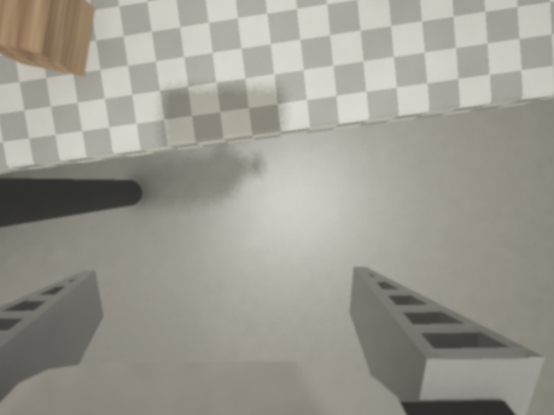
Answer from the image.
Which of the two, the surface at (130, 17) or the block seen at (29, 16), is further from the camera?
The surface at (130, 17).

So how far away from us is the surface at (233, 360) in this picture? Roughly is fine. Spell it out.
One hundred twenty-one centimetres.

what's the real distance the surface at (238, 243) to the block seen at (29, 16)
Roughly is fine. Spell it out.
One hundred two centimetres.

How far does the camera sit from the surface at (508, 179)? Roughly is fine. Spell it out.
One hundred sixteen centimetres.

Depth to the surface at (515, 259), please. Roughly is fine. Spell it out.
One hundred eighteen centimetres.

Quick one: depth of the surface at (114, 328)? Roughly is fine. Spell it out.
One hundred twenty centimetres.

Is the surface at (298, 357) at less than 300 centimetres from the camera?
Yes.

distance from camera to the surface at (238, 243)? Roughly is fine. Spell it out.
One hundred eighteen centimetres.

